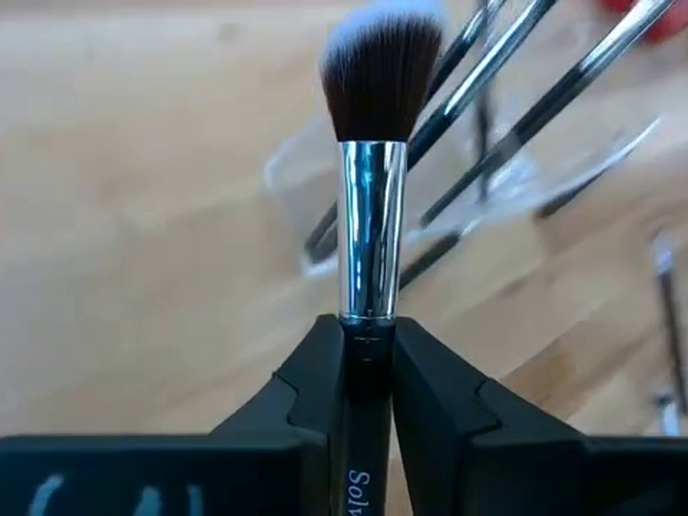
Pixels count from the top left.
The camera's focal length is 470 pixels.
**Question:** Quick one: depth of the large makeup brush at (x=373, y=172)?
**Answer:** Approximately 8.8 cm.

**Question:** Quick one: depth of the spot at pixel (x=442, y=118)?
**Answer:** Approximately 17.3 cm.

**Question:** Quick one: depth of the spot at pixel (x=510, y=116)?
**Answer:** Approximately 30.7 cm.

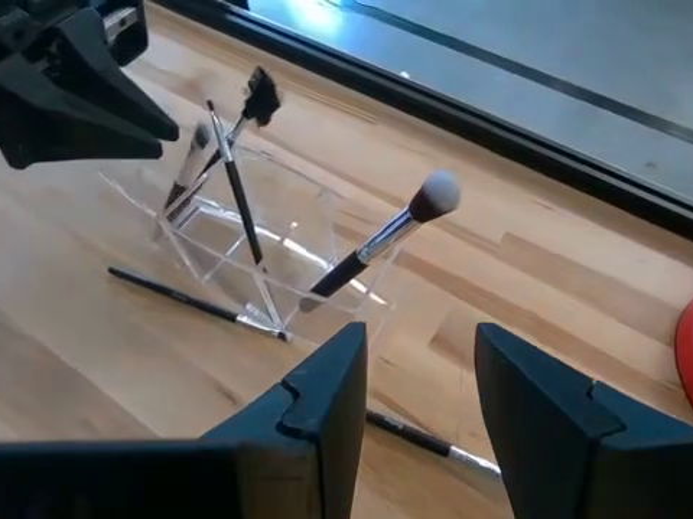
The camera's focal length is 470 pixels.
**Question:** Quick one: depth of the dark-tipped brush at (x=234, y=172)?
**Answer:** Approximately 29.2 cm.

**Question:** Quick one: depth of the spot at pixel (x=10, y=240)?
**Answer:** Approximately 36.2 cm.

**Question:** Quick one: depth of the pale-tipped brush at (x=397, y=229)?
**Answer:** Approximately 24.0 cm.

